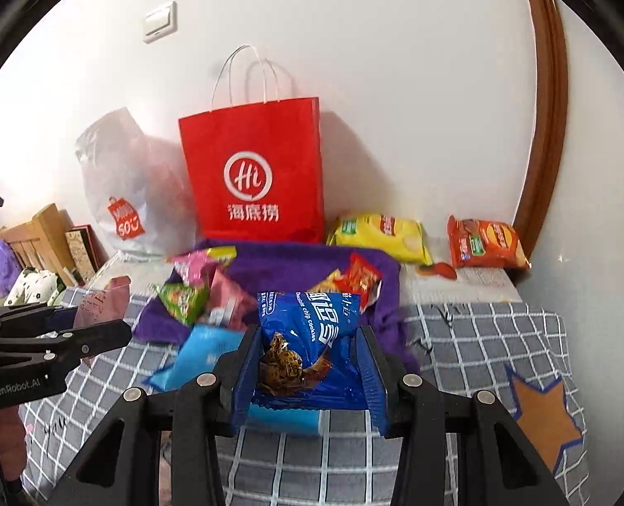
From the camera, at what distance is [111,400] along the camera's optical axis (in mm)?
208

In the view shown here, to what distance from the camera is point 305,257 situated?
0.432 metres

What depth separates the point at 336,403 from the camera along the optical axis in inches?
3.79

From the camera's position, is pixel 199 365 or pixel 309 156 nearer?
pixel 199 365

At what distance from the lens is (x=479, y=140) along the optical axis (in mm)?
387

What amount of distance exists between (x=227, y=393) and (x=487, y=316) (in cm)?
37.8

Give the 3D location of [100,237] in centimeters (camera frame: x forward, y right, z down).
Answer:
(65.5, -72.9, -6.7)

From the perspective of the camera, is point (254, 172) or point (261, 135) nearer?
point (261, 135)

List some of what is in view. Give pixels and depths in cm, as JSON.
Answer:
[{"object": "purple towel", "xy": [288, 267], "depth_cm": 42.8}, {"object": "yellow chip bag", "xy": [379, 233], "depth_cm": 44.2}, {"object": "blue cookie packet", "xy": [309, 341], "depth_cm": 10.6}, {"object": "tissue pack", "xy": [201, 353], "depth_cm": 22.3}, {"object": "orange packet", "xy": [487, 242], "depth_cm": 42.0}, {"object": "pink packet", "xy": [102, 300], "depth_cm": 12.6}]

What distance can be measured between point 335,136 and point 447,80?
0.246m

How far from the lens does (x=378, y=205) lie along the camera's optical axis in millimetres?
500

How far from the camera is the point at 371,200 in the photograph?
496 mm

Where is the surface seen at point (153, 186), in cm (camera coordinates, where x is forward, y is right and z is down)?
(38.6, -28.5, -12.4)

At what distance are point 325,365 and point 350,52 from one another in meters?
0.464

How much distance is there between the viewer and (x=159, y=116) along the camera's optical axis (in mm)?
421

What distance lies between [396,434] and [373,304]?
0.919 feet

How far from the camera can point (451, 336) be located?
0.291 metres

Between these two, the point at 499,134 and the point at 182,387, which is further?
the point at 499,134
